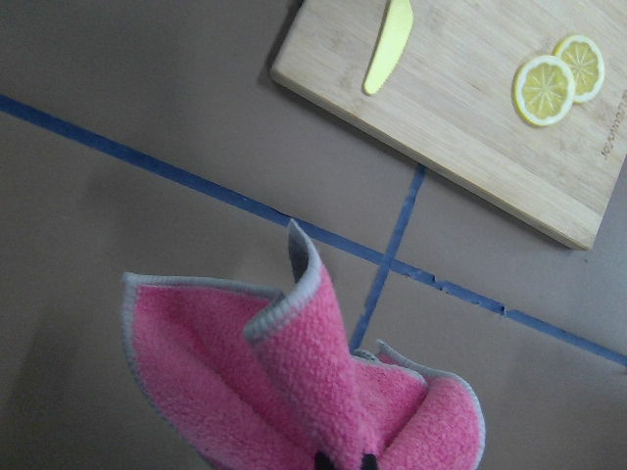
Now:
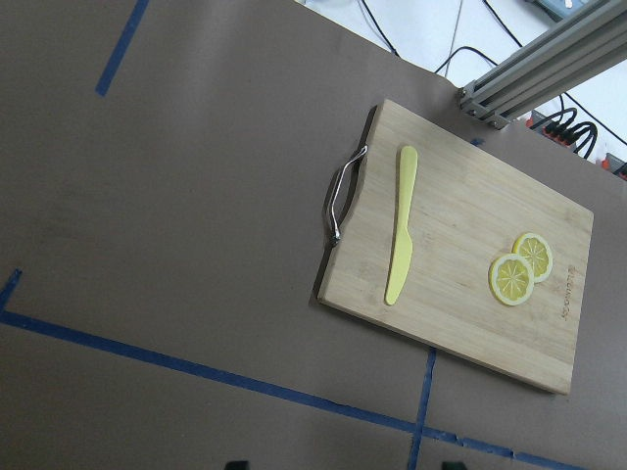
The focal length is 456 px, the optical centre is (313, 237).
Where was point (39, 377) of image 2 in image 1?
out of view
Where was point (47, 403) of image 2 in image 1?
out of view
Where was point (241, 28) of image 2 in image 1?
out of view
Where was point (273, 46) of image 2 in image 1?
out of view
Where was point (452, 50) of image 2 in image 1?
out of view
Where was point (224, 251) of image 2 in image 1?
out of view
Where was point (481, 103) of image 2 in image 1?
out of view
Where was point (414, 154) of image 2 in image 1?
out of view
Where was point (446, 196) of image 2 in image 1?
out of view
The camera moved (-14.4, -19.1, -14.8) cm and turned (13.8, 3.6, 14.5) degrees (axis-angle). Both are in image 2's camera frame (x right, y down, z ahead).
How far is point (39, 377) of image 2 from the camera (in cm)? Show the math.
In image 1: out of view, so can't triangulate
Estimated depth ≈ 35.8 cm
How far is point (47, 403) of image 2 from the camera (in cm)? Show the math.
In image 1: out of view, so can't triangulate
Estimated depth ≈ 35.7 cm
